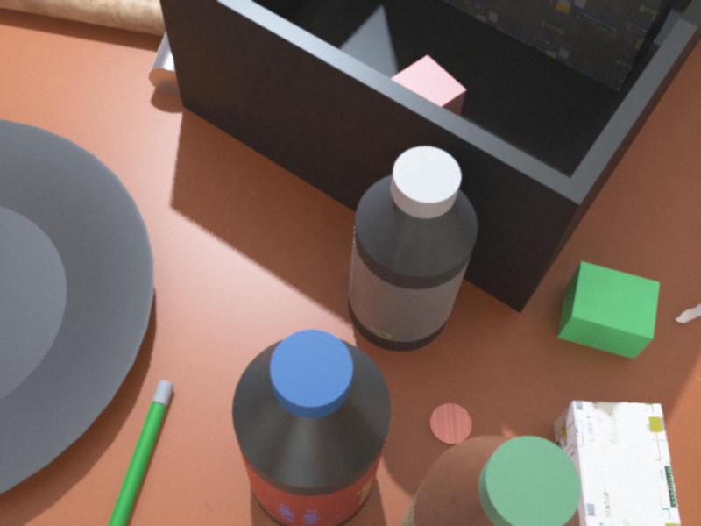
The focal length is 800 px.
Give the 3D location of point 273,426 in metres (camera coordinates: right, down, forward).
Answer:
(-0.029, 0.063, 0.306)

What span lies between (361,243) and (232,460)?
14.0cm

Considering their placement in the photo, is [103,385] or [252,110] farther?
[252,110]

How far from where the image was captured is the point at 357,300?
0.433 metres

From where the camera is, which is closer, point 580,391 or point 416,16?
point 580,391

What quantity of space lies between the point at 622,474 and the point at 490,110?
0.847ft

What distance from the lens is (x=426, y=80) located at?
50.4 cm

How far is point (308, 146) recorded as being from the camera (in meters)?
0.475

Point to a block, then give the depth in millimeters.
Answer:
[609,310], 442 millimeters

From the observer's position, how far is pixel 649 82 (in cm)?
40.3

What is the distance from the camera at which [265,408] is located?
1.011 feet

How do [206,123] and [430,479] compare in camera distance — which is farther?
[206,123]

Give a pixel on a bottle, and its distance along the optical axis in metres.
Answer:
[410, 251], 0.369 metres

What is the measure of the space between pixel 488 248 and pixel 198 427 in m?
0.186

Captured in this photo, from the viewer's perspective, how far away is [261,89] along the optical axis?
18.06 inches

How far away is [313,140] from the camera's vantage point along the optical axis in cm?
46.6

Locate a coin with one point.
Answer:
(450, 423)

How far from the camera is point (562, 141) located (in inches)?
20.88

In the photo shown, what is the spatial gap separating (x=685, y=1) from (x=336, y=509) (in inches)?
18.33

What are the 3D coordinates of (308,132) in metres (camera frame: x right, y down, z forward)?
(-0.025, -0.076, 0.463)
